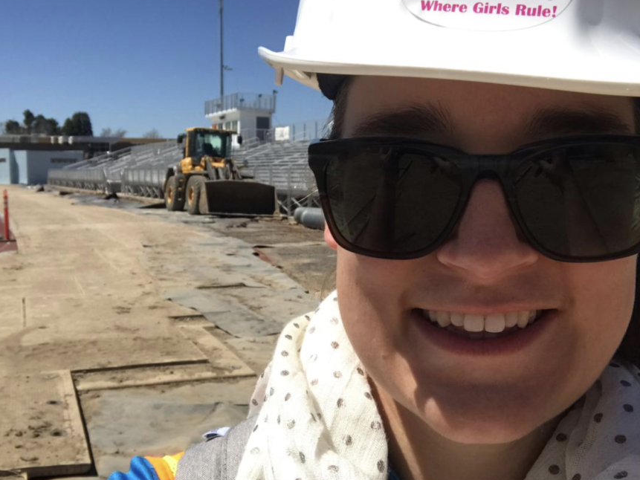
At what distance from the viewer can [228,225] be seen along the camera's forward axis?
1888 centimetres

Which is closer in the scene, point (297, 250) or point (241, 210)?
point (297, 250)

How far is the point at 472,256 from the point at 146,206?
27.7 metres

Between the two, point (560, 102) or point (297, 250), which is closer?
point (560, 102)

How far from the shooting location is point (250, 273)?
415 inches

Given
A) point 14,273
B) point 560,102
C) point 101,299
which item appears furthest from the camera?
point 14,273

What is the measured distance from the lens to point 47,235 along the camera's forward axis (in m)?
15.5

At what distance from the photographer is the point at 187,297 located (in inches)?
328

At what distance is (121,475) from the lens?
128 centimetres

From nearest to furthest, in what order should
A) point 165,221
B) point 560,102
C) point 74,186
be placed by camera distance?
point 560,102
point 165,221
point 74,186

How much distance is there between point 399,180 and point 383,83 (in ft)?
0.54

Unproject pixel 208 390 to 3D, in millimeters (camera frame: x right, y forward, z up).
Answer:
(-873, 5068, -1179)

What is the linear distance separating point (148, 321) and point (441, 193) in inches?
253

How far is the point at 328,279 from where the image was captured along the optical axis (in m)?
1.90

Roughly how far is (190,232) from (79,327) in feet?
31.7

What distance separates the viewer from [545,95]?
104cm

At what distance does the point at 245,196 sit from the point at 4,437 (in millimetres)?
18891

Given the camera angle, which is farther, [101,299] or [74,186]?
[74,186]

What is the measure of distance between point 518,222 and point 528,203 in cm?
4

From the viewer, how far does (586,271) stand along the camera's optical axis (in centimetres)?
108

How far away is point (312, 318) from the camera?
1.61 meters

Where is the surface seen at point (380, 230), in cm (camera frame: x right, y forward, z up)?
(10, 114, 2)

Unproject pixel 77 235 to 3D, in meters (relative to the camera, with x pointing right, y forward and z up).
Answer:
(-5.82, 15.65, 0.11)
